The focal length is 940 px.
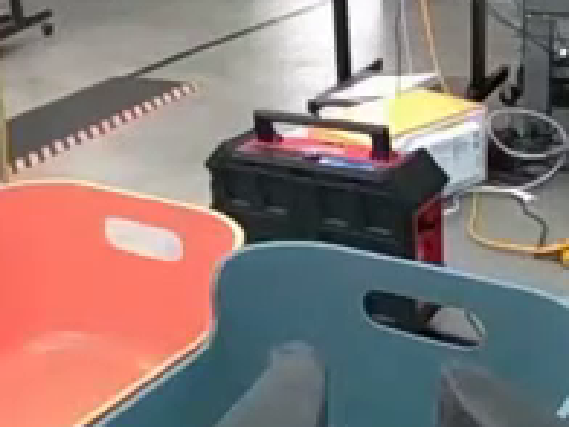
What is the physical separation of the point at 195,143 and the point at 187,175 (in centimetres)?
29.6

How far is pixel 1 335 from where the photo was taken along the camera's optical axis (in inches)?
17.17

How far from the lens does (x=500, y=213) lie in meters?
2.684

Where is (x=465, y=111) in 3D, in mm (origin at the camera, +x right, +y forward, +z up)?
(544, 2812, 304)

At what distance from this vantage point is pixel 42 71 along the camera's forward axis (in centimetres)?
428.8

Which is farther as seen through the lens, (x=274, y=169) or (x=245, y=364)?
(x=274, y=169)

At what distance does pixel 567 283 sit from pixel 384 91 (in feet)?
4.401

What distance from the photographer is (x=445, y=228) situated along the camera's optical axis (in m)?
2.625

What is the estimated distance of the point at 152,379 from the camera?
0.323 metres

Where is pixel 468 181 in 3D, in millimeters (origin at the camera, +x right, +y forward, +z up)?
(563, 2857, 96)

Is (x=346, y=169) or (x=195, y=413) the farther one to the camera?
(x=346, y=169)

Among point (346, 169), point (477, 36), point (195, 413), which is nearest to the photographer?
point (195, 413)

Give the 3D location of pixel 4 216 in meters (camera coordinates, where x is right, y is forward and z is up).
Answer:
(-0.129, 0.431, -0.001)

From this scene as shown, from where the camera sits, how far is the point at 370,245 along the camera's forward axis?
199.7 cm

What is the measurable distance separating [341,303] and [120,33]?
4.651 meters

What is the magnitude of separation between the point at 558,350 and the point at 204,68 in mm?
3950

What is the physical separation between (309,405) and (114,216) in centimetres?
34.0

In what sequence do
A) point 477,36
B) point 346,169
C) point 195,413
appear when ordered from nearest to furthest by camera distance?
point 195,413 → point 346,169 → point 477,36

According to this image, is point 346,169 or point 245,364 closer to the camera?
point 245,364

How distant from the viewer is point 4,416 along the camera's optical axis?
392 millimetres

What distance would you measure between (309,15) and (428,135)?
7.519 feet

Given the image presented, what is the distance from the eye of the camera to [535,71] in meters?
3.038

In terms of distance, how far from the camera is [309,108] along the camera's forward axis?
330.1cm
